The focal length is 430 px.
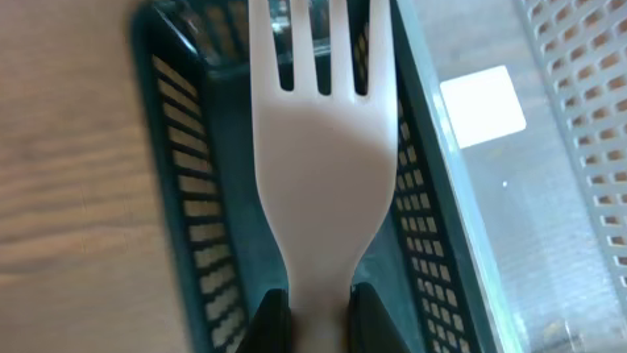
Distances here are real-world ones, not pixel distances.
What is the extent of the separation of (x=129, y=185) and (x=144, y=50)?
4.14 inches

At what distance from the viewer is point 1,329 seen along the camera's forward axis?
0.268 metres

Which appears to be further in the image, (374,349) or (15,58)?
(15,58)

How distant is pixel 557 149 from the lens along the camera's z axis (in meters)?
0.284

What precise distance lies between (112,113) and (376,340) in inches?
10.30

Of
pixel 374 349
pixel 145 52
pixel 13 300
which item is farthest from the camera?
pixel 13 300

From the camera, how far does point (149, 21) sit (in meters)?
0.201

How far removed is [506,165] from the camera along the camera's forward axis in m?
0.281

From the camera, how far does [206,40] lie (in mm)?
240

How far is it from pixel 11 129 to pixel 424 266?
0.268 meters

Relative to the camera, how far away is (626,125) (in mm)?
232

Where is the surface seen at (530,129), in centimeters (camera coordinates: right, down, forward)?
(14.9, -3.2, 28.4)

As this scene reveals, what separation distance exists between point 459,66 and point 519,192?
9.5 cm

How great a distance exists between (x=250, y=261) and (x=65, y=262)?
0.114 m

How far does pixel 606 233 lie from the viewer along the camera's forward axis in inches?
10.65

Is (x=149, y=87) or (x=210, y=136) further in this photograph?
(x=210, y=136)

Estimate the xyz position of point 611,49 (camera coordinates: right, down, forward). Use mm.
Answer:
(167, -71, 225)

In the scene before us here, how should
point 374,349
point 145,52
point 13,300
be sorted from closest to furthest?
point 374,349, point 145,52, point 13,300

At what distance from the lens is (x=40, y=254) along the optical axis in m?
0.272

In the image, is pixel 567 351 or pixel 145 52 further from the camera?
pixel 567 351

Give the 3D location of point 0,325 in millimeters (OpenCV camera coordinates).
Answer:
(-186, 89, 268)

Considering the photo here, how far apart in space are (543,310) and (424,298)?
0.089 m

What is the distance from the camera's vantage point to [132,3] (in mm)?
286
